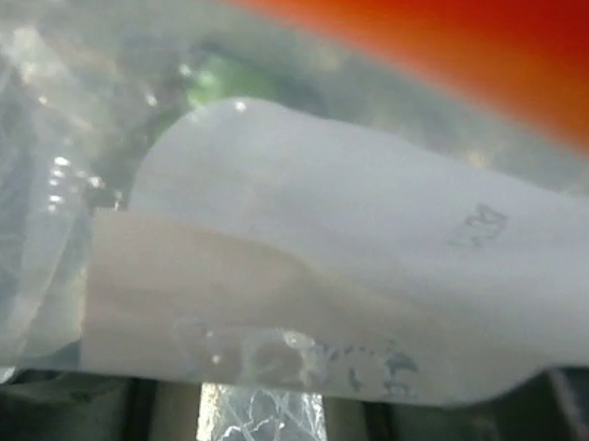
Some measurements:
(1) am i right that the spot at pixel 108,404 is further from camera than the spot at pixel 498,50
(A) Yes
(B) No
Solution: (B) No
(2) closer one? the spot at pixel 573,410 / the spot at pixel 458,121
(A) the spot at pixel 458,121
(B) the spot at pixel 573,410
Solution: (B) the spot at pixel 573,410
(3) How much distance separates the camera from the spot at pixel 42,434?
(A) 4.6 centimetres
(B) 8.4 centimetres
Solution: (A) 4.6 centimetres
(4) How far away does the spot at pixel 428,37 sit from the point where this was shot?
(A) 41.6 centimetres
(B) 27.7 centimetres
(C) 18.5 centimetres
(D) 62.4 centimetres
Solution: (C) 18.5 centimetres
(5) Estimate the camera's range to the spot at pixel 536,58.
(A) 31.2 centimetres
(B) 17.9 centimetres
Solution: (B) 17.9 centimetres
(6) Based on this photo, what's the distance between the spot at pixel 458,121 and the spot at pixel 428,37?
(A) 3.0 centimetres
(B) 4.2 centimetres
Solution: (A) 3.0 centimetres
(7) Roughly how far is the spot at pixel 108,404 from the spot at pixel 536,58 in the actual scene?
(A) 7.6 centimetres
(B) 16.5 centimetres
(C) 35.8 centimetres
(D) 3.5 centimetres
Solution: (B) 16.5 centimetres
(8) how far apart the spot at pixel 573,410 and the spot at pixel 498,50
(A) 16.7 centimetres
(B) 9.4 centimetres
Solution: (A) 16.7 centimetres
